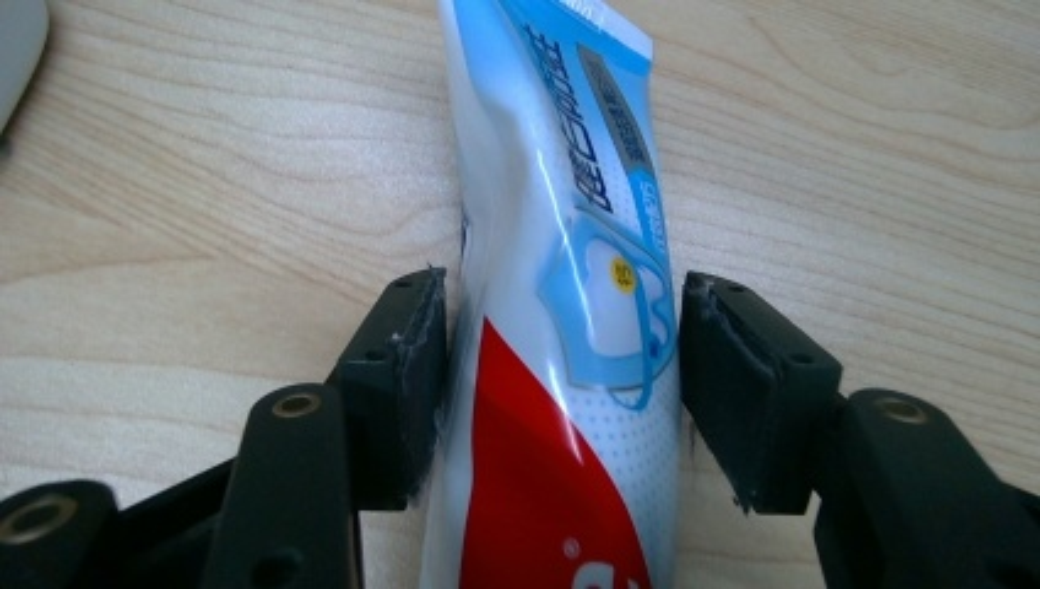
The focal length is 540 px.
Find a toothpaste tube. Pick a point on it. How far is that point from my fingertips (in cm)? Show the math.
Where the fingertips would meet: pixel (561, 325), depth ~ 11.2 cm
Toothpaste tube: pixel (558, 469), depth ~ 7.1 cm
Forward = object depth - fingertip depth = 7.1 - 11.2 = -4.1 cm
Right of the fingertips ~ -0.4 cm
Down from the fingertips ~ 1.7 cm
Straight-line distance = sqrt(forward**2 + right**2 + down**2) = sqrt((-4.1)**2 + (-0.4)**2 + 1.7**2) = 4.5 cm
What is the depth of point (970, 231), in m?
0.122
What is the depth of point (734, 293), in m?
0.085
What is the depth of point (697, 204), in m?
0.119
